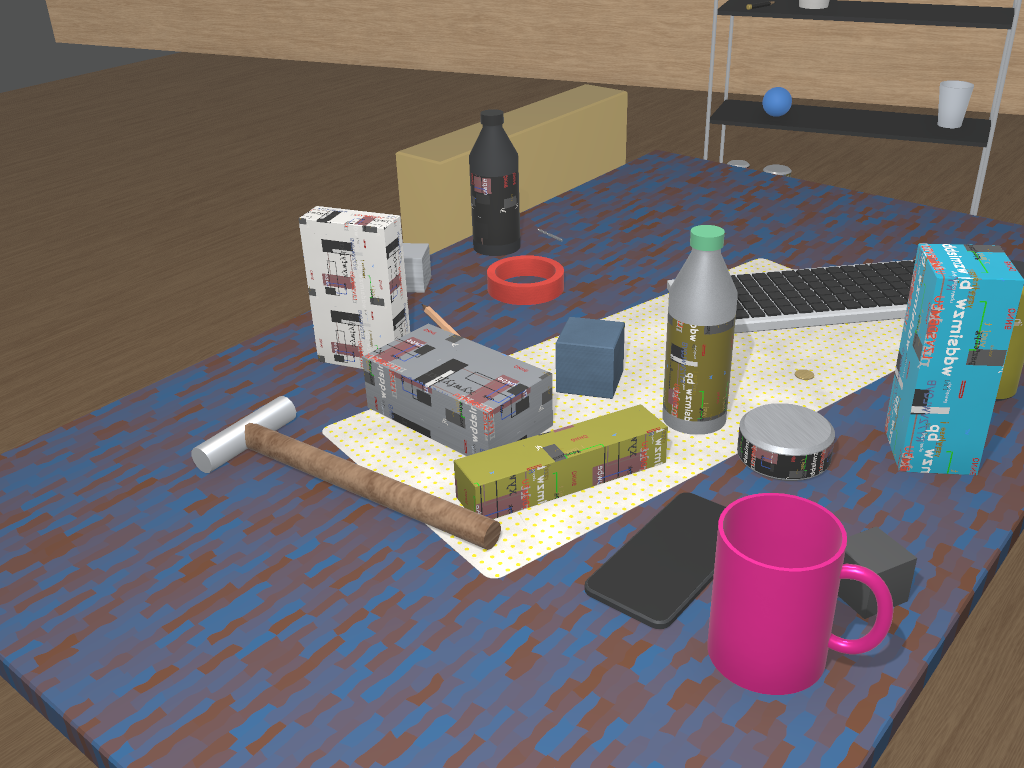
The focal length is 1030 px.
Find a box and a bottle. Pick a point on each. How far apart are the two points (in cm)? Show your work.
Box: pixel (951, 356), depth ≈ 87.0 cm
Bottle: pixel (700, 337), depth ≈ 94.2 cm
Difference in the image plane ≈ 20.0 cm
Depth difference = 94.2 - 87.0 = 7.2 cm
Distance = sqrt(difference in the image plane^2 + depth difference^2) = sqrt(20.0^2 + 7.2^2) = 21.3 cm
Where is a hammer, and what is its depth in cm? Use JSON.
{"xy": [340, 473], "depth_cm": 91.8}
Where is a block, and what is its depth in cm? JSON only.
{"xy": [881, 561], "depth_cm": 76.4}
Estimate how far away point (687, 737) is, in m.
0.68
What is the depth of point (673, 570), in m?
0.81
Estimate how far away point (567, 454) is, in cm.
90.0
